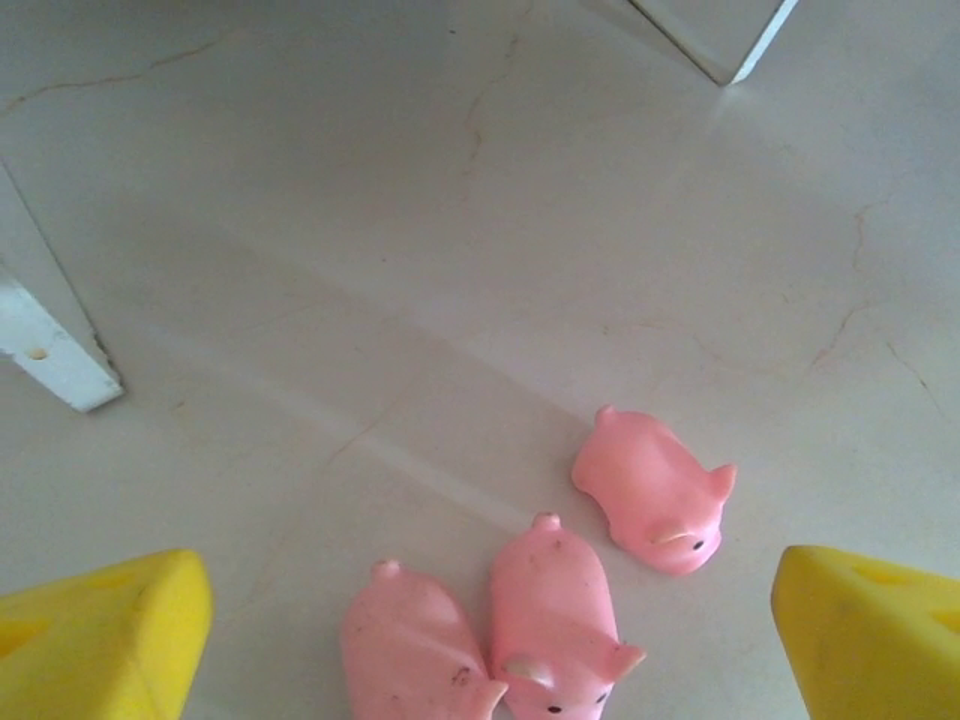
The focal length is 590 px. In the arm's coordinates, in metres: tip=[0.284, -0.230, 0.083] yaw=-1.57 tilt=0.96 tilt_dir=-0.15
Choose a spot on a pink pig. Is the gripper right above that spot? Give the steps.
Pink pig: at (561, 659)
Spot straight below the gripper: (451, 607)
Gap right in the picture ≈ 0.025 m
Gap up in the picture ≈ -0.010 m
Picture right, in the arm's axes = (cos(yaw), sin(yaw)) = (cos(-1.57), sin(-1.57)) = (0.001, -1.000)
Picture up, in the arm's axes = (-sin(yaw), cos(yaw)) = (1.000, 0.001)
Move = gap right × picture right + gap up × picture up = 0.025 × (0.001, -1.000) + (-0.010) × (1.000, 0.001) = (-0.010, -0.025) m
New position = tip + move = (0.284, -0.230) + (-0.010, -0.025) = (0.274, -0.255) m
Length of the move = √((-0.010)² + (-0.025)²) = 0.027 m
Lined up (within 0.02 m)? 0.027 ≥ 0.02, so no
